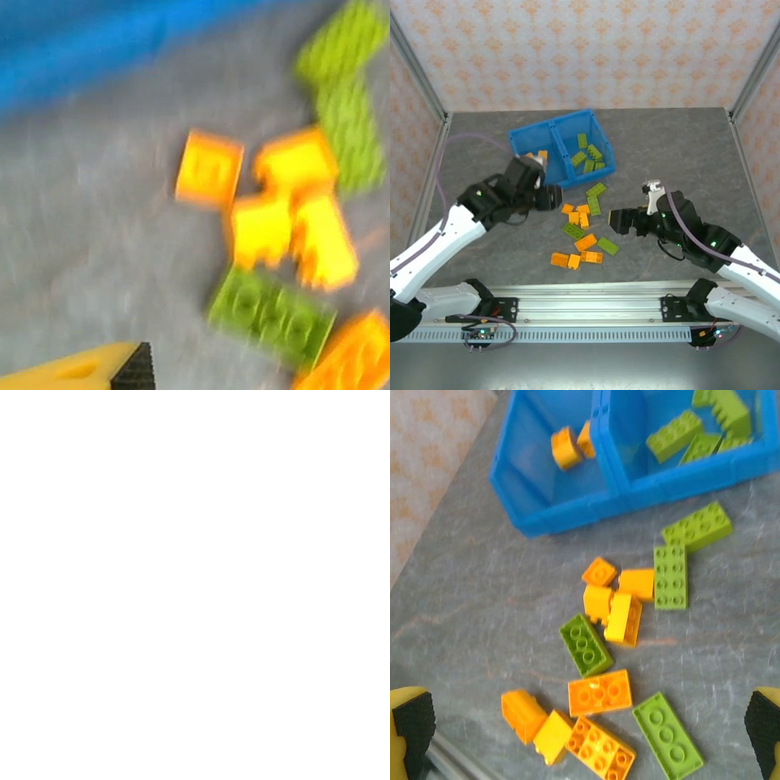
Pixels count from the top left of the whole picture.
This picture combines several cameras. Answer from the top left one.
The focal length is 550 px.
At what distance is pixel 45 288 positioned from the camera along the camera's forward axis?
0.972ft

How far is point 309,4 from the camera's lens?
34.0cm

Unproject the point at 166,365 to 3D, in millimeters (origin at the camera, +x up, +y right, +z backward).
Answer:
(-90, -14, -301)

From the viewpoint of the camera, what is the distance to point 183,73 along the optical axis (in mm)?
321

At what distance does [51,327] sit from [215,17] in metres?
0.18

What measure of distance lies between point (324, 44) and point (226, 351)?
18.5cm

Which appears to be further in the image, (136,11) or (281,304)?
(281,304)

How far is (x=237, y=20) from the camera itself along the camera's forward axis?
330 millimetres

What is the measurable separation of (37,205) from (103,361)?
0.23 m

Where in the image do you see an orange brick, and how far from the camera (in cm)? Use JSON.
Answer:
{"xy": [348, 368], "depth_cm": 29.9}

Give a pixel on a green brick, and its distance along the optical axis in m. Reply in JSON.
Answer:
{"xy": [270, 317], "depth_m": 0.295}

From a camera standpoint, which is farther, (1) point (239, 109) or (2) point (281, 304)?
(1) point (239, 109)

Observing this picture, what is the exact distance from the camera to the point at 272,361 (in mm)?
310

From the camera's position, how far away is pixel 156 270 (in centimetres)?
30.6

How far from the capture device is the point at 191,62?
1.059 feet

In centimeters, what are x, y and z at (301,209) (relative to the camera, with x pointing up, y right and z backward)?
(-0.8, 5.7, -29.0)

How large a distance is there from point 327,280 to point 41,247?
0.15m

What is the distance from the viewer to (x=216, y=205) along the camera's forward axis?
0.31 meters

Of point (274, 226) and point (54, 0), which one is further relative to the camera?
point (54, 0)
